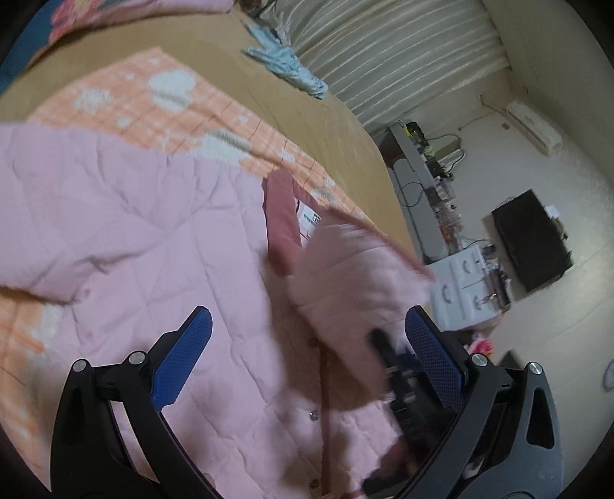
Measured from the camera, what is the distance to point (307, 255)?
246mm

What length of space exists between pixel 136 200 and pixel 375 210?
29.42 inches

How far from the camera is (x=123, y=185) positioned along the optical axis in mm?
169

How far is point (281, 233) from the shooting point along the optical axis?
32.2cm

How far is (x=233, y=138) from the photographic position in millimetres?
368

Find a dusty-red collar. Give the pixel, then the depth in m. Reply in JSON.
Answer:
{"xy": [282, 223], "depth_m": 0.330}

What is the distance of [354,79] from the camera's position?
6.763ft

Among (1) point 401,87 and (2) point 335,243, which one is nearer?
(2) point 335,243

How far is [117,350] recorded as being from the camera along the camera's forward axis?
11.9cm

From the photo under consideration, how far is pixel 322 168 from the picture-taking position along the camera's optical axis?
1.827ft

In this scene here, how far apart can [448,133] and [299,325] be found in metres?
3.156

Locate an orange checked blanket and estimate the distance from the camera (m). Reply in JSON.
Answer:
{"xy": [146, 96], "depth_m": 0.250}

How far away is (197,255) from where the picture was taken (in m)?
0.216

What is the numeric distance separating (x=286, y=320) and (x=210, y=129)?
319 mm

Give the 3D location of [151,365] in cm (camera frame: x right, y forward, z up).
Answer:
(-5.3, 6.0, -4.1)

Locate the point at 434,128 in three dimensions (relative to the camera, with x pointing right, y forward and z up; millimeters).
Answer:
(1694, 2517, 1525)

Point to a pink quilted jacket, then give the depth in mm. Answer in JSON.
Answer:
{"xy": [161, 238], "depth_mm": 190}

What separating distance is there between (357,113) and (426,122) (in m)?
0.952

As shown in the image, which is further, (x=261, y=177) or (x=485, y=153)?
(x=485, y=153)

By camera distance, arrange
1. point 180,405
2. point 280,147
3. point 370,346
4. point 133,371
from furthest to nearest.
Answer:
point 280,147 > point 370,346 > point 180,405 > point 133,371

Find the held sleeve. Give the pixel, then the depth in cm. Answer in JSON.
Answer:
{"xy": [353, 276], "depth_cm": 20.6}
